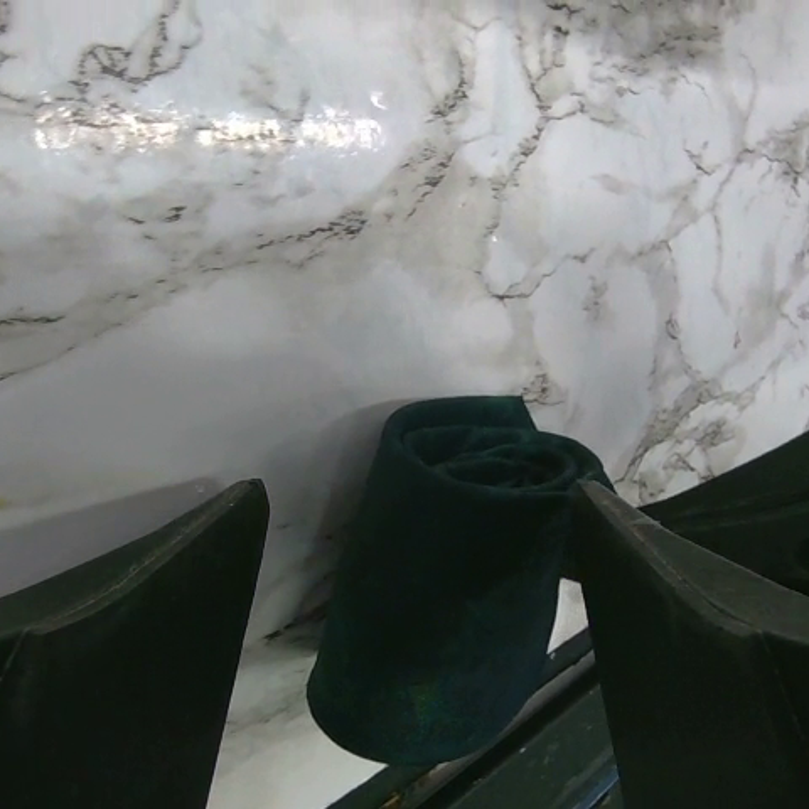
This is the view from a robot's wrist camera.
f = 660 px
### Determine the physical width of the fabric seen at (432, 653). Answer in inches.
About 2.4 in.

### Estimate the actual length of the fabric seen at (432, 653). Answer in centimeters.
About 11.3 cm.

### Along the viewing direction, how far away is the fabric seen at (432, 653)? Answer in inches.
About 6.5 in.

